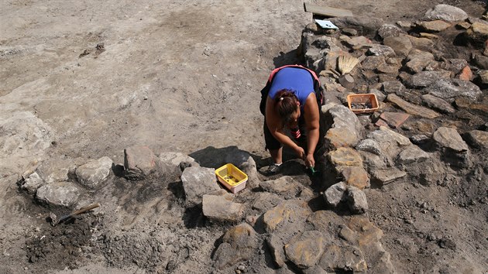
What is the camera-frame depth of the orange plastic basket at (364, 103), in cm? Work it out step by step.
Edge pixels: (347, 103), (379, 103)
Actual span across the line of sight ~ 37.6 cm
Span in pixels = 379 - 347 = 32 px
Focal length ~ 400 px
Distance = focal length * actual span / span in pixels = 400 * 37.6 / 32 = 470.0 cm
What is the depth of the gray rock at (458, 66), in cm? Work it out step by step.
Edge pixels: (448, 64), (468, 64)
Actual span across the line of sight ~ 26.0 cm
Span in pixels = 468 - 448 = 20 px
Distance = focal length * actual span / span in pixels = 400 * 26.0 / 20 = 520.0 cm
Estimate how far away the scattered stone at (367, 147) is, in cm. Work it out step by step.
Edge pixels: (355, 146), (382, 153)
Actual span across the line of sight ~ 26.5 cm
Span in pixels = sqrt((382 - 355)**2 + (153 - 146)**2) = 28 px
Distance = focal length * actual span / span in pixels = 400 * 26.5 / 28 = 378.6 cm
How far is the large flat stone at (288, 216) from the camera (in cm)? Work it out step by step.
Edge pixels: (261, 221), (308, 208)
Actual span across the line of sight ~ 38.6 cm
Span in pixels = sqrt((308 - 261)**2 + (221 - 208)**2) = 49 px
Distance = focal length * actual span / span in pixels = 400 * 38.6 / 49 = 315.1 cm
